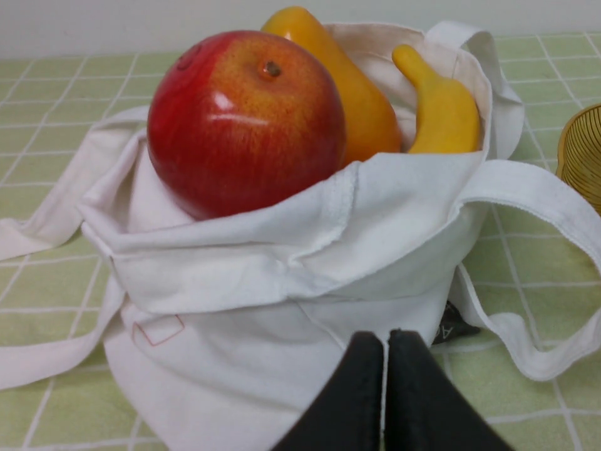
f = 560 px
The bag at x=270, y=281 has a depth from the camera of 21 cm.
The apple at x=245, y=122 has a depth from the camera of 20 cm.
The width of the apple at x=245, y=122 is 7 cm.
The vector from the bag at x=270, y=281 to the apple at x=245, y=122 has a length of 6 cm.
